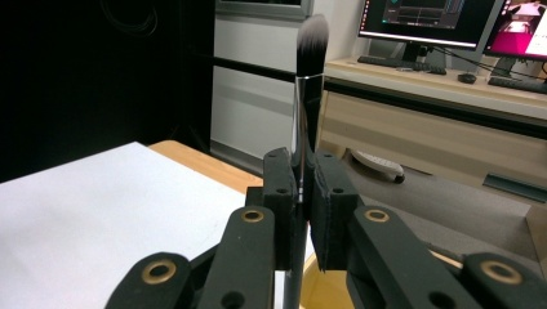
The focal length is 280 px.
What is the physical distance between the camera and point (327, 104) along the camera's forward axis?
1495 mm

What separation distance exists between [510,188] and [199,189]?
1.28 meters

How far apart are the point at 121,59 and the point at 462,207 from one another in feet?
6.75

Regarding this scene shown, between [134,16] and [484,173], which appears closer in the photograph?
[484,173]

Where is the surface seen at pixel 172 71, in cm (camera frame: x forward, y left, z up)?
(157.6, 56.7, 46.8)

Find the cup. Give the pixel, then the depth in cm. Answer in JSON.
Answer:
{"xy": [323, 283], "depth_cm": 28.0}

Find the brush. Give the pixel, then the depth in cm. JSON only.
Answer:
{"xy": [303, 110], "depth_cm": 8.7}

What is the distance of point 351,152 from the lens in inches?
80.47

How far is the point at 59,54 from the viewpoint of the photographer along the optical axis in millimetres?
1187

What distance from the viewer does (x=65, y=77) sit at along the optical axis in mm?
1223

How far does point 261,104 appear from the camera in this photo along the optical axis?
1.71 m

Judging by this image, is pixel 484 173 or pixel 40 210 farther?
pixel 484 173

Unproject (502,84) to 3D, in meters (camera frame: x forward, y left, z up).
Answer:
(1.196, -0.987, 0.301)

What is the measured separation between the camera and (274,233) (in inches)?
2.59

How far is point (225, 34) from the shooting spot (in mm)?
1676

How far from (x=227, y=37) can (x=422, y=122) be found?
1.17 meters

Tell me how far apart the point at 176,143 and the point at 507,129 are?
953mm

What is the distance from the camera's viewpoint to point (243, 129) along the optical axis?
186.2 centimetres

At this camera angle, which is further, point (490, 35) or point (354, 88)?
point (490, 35)
